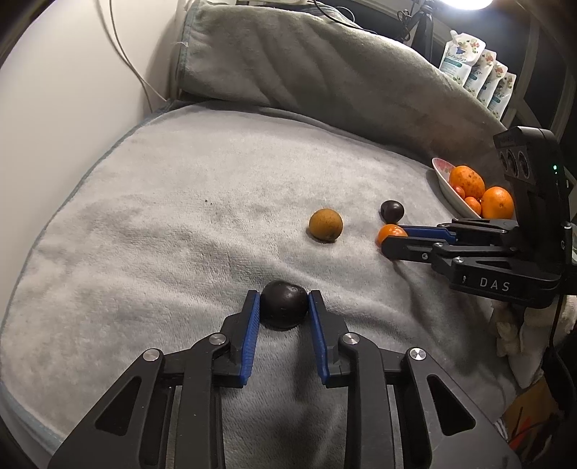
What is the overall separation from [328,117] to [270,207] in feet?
0.810

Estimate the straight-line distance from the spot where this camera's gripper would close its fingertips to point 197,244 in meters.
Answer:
0.065

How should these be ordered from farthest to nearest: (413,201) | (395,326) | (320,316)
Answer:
(413,201)
(395,326)
(320,316)

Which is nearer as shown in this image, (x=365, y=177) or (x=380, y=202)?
(x=380, y=202)

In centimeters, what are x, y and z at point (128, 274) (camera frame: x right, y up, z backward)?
(-9.6, -2.2, -11.1)

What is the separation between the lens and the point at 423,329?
12.7 cm

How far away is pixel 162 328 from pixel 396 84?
16.09 inches

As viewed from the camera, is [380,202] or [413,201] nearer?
[380,202]

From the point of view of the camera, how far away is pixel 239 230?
153 millimetres

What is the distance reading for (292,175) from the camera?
0.218 m

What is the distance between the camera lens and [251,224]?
159 millimetres

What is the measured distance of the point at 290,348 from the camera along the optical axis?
0.107m

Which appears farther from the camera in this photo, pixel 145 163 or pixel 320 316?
pixel 145 163

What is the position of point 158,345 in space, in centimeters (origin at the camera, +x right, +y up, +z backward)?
(-6.4, -5.4, -9.1)

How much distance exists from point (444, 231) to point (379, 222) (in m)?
0.066

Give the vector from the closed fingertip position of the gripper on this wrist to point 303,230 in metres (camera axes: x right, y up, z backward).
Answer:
(0.015, 0.042, -0.037)

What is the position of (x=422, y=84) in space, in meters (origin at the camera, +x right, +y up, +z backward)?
(0.226, 0.253, -0.240)

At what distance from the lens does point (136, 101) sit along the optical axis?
0.712 feet

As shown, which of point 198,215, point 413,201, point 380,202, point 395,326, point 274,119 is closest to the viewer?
point 395,326

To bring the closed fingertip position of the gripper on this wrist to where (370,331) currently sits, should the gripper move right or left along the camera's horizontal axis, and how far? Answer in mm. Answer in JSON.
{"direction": "right", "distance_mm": 54}

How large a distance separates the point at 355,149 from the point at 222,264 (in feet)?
0.882

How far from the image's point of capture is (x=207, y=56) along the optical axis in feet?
0.761

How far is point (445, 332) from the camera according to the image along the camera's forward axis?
5.03 inches

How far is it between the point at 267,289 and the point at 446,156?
451 mm

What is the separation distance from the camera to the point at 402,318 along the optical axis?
129 millimetres

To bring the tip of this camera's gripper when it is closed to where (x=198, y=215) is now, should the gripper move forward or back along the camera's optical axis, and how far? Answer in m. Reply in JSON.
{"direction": "forward", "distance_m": 0.024}

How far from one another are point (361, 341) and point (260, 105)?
0.360m
